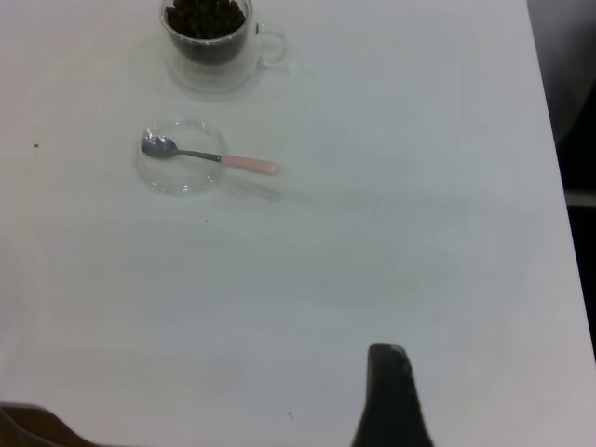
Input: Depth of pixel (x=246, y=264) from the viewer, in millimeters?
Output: Close to 489 mm.
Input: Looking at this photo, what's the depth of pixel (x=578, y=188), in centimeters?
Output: That's 92 cm.
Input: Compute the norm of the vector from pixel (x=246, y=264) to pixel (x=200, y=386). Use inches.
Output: The distance is about 4 in.
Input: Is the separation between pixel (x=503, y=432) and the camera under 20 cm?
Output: No.
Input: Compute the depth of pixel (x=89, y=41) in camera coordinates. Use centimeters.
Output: 59 cm from the camera.
